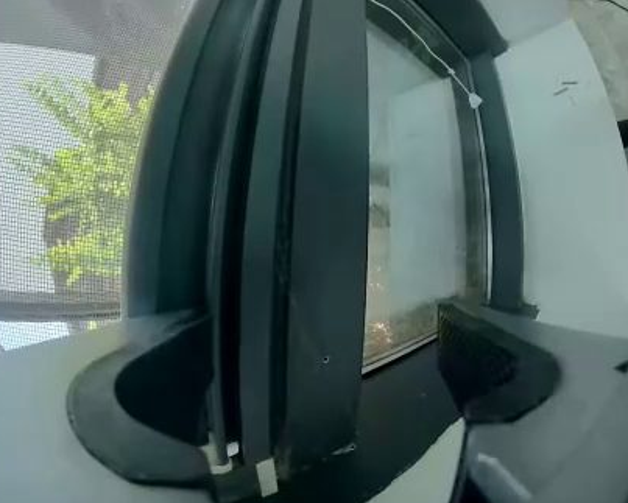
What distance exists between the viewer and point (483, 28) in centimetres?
36.0

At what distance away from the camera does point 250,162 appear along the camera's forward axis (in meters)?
0.103

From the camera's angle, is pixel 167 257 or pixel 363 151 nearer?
pixel 167 257

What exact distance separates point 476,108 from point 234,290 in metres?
0.716

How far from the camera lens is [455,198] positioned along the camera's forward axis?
1.521 ft

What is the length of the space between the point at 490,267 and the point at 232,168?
0.610 m

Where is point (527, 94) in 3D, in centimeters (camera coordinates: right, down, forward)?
(56.8, -38.4, 38.7)

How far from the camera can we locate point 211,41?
7.4 centimetres

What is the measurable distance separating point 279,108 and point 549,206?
636 millimetres

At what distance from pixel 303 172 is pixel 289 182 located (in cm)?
1.2

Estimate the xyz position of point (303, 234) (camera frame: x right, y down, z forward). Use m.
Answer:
(-0.006, -0.009, 0.125)

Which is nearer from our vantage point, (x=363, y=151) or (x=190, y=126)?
(x=190, y=126)

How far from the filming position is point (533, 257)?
0.430 meters

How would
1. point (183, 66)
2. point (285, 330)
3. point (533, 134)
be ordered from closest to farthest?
1. point (183, 66)
2. point (285, 330)
3. point (533, 134)

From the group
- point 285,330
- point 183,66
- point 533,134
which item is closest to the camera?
point 183,66

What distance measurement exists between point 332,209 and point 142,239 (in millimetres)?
97

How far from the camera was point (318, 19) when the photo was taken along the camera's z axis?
0.116m

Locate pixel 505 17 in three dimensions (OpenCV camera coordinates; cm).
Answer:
(51.4, -58.9, 30.9)

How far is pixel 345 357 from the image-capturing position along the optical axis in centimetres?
15.1

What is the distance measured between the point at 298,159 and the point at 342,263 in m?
0.067

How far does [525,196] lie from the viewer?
0.433 meters

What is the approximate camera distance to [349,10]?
13.4cm
